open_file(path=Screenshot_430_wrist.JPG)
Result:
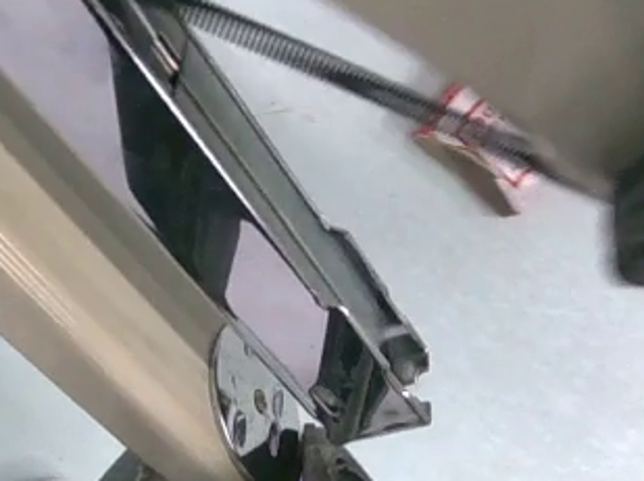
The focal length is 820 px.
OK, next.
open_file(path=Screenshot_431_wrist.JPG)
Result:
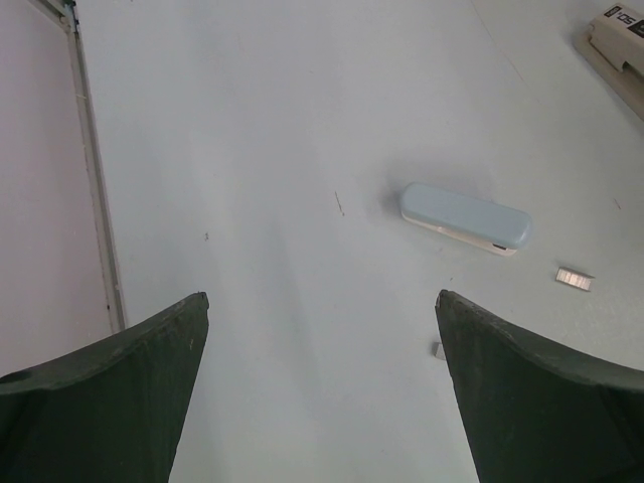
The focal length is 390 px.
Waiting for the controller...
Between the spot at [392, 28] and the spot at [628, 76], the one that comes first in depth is the spot at [628, 76].
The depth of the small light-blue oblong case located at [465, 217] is 31 centimetres.
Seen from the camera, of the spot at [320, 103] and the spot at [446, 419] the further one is the spot at [320, 103].
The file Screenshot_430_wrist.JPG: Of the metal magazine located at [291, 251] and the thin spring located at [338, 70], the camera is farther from the thin spring.
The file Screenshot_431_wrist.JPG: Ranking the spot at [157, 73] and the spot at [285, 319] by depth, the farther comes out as the spot at [157, 73].
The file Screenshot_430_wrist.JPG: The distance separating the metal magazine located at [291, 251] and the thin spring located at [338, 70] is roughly 14 centimetres.
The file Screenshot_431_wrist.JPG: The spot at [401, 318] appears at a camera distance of 36 centimetres.
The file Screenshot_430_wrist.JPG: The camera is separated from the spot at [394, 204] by 25 centimetres.
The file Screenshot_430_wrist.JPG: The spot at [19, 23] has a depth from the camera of 9 centimetres.
